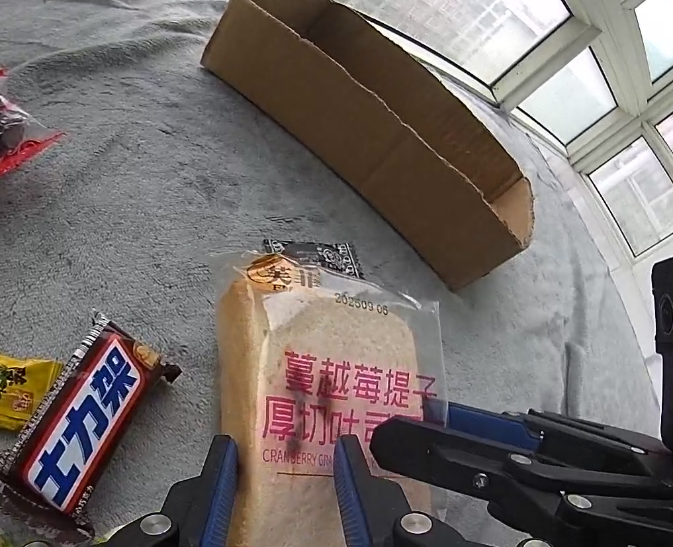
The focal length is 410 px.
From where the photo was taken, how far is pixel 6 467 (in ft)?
0.25

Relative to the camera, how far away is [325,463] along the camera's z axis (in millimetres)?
111

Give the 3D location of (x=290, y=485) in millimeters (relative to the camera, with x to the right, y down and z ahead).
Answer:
(-12, 59, 102)

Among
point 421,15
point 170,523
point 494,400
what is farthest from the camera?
point 421,15

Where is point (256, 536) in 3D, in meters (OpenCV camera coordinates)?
(-0.020, 0.069, 0.090)

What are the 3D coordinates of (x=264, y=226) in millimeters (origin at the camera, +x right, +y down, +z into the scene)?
(-35, -24, 201)

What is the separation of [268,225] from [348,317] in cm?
8.7

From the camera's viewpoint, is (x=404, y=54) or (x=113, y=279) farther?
(x=404, y=54)

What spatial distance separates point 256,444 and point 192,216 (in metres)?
0.12

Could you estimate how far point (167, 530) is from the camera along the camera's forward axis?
6.1cm

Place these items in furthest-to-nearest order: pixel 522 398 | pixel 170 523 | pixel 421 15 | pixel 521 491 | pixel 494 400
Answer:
pixel 421 15
pixel 522 398
pixel 494 400
pixel 521 491
pixel 170 523

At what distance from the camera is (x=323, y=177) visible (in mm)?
257

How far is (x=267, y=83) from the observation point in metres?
0.24

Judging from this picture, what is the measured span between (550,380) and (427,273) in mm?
157

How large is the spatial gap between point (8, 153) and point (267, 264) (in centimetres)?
11.8

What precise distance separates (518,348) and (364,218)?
0.16 meters

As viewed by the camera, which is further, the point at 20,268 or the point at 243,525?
the point at 20,268

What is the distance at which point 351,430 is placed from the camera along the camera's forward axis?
0.396 ft

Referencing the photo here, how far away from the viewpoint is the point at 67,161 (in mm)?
155

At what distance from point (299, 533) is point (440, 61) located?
2.452ft

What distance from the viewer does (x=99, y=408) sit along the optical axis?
99 mm

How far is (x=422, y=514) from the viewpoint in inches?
2.83

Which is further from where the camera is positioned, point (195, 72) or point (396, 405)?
point (195, 72)
